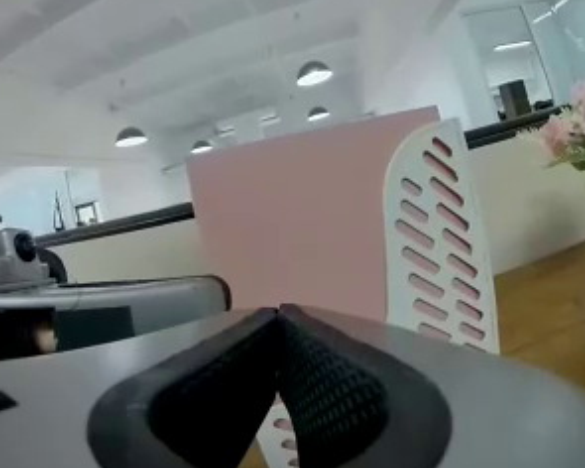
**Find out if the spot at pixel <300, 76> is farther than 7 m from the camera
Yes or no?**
no

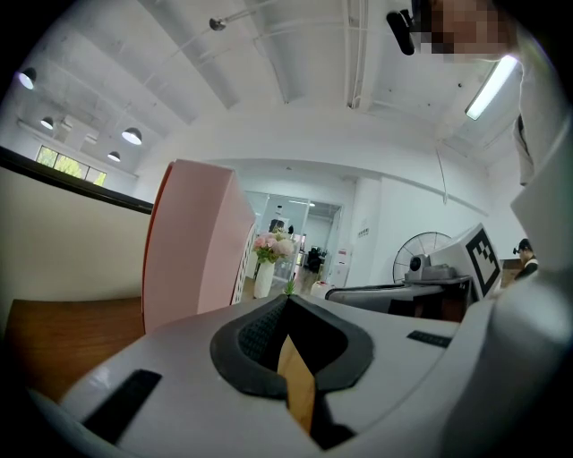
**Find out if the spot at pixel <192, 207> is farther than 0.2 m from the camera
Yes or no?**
no

